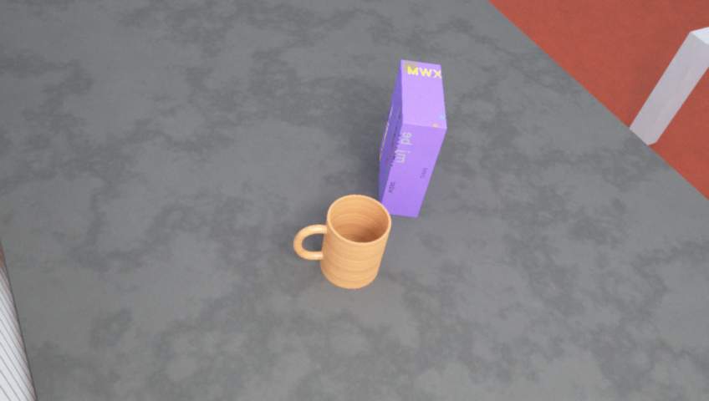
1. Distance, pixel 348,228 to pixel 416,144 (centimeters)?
13.7
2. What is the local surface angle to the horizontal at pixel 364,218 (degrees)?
90
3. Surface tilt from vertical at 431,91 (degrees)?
90
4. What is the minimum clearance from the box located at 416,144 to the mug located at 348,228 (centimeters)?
6.0
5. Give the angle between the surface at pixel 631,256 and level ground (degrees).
0
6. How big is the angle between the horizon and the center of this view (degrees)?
48
